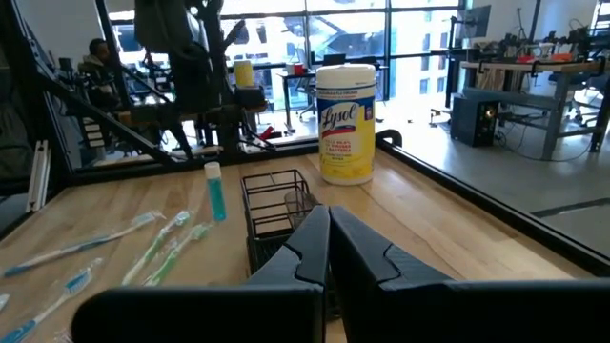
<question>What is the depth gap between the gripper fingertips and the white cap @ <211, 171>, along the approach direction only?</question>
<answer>Approx. 338 millimeters</answer>
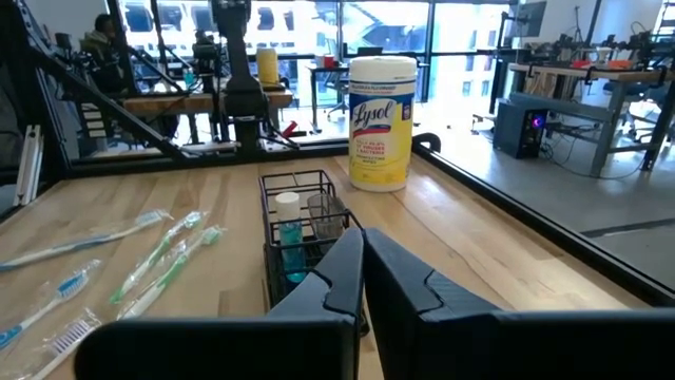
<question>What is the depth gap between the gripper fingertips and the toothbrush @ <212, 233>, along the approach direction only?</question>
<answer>Approx. 307 millimeters</answer>
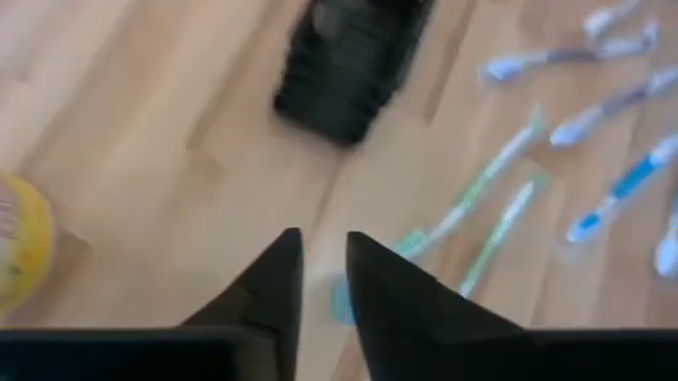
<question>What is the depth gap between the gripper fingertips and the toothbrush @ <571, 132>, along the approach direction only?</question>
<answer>Approx. 302 millimeters</answer>
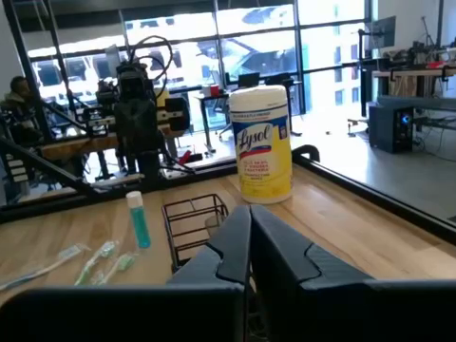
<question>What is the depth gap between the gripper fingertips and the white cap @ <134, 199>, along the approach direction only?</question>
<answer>Approx. 331 millimeters</answer>
